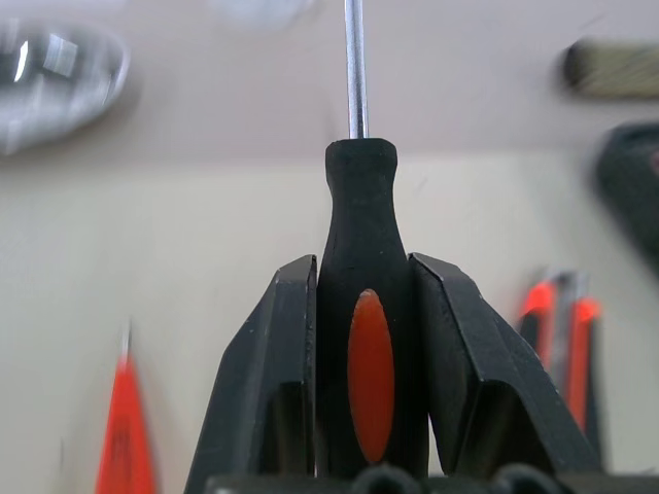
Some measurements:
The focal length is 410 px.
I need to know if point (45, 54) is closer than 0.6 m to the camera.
yes
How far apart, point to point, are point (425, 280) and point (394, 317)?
roughly 1.1 cm
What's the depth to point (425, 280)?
roughly 8.3 cm
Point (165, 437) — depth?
roughly 14.1 cm
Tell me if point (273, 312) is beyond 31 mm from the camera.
yes
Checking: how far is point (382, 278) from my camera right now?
roughly 8.3 cm
